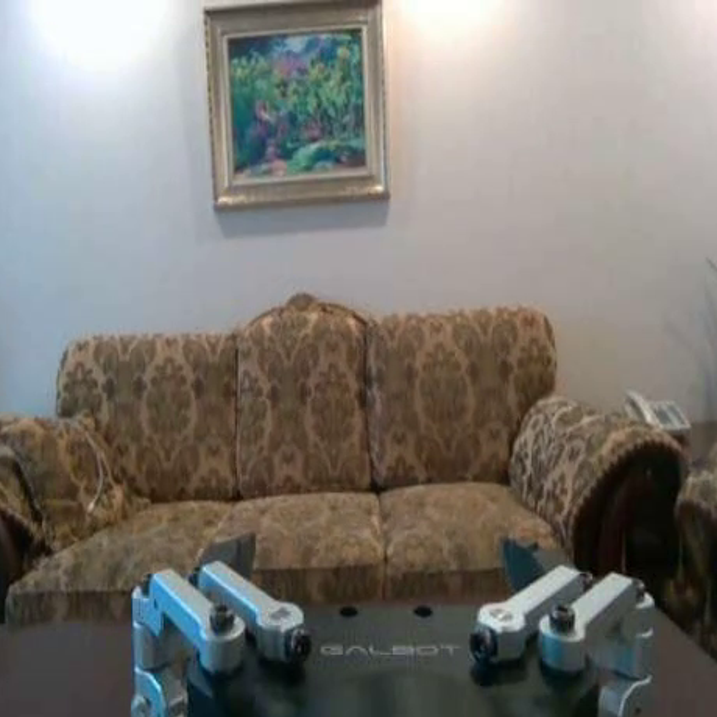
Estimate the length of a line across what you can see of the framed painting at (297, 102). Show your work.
Real size ~ 76.6 cm
Endpoints: (211, 107), (384, 98)
Size in pixels = sqrt((384 - 211)**2 + (107 - 98)**2) = 173 px
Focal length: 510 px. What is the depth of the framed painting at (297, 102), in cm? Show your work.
Distance = focal length * real size / size in pixels = 510 * 76.6 / 173 = 225.8 cm
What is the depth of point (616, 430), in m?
1.395
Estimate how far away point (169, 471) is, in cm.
197.5
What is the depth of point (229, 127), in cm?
225.7
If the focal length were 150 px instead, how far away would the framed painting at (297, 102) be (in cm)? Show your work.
Distance = focal length * real size / size in pixels = 150 * 76.6 / 173 = 66.4 cm
